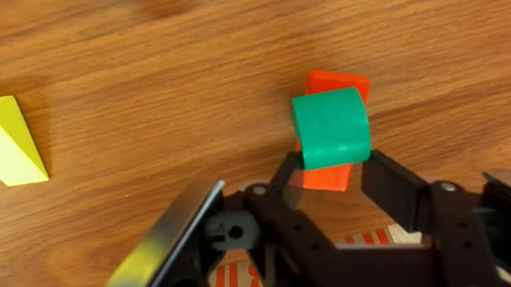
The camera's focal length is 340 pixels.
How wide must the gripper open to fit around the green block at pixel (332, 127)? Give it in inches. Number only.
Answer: 1.2
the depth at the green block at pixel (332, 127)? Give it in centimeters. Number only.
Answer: 15.0
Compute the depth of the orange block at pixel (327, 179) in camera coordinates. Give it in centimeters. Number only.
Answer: 18.4
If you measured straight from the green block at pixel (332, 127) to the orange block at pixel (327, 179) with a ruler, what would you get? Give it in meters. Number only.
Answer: 0.043
